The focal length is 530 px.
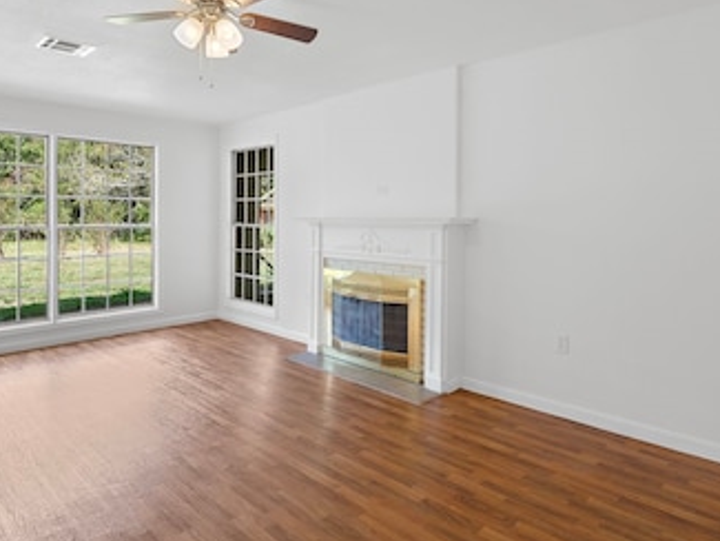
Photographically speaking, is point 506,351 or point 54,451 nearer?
point 54,451

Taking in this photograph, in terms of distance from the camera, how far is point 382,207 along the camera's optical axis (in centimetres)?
486

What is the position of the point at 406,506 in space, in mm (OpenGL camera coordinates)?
(228, -1082, -2647)

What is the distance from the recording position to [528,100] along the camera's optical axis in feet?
12.1

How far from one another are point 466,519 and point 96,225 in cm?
519

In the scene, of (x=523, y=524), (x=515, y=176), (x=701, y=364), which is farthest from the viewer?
(x=515, y=176)

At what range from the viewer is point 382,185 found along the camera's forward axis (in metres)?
4.84

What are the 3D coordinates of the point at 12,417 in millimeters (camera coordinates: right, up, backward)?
(-2306, -946, -3784)

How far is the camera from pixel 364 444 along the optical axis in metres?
3.33

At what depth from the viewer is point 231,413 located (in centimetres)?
382

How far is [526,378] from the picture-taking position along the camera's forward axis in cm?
394

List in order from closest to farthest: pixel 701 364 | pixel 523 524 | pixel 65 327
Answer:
pixel 523 524, pixel 701 364, pixel 65 327

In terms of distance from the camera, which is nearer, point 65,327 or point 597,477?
point 597,477

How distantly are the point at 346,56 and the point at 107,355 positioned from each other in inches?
143

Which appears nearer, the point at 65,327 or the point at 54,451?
the point at 54,451

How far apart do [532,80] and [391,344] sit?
2.40 meters

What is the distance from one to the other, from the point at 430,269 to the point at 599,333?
4.30 ft

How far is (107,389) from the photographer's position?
14.3ft

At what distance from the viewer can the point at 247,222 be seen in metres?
6.68

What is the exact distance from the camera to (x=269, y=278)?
6.38m

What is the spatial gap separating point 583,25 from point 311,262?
133 inches

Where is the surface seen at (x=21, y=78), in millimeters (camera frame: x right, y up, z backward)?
(-2884, 1665, -4508)

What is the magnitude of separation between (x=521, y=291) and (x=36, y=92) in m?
4.73
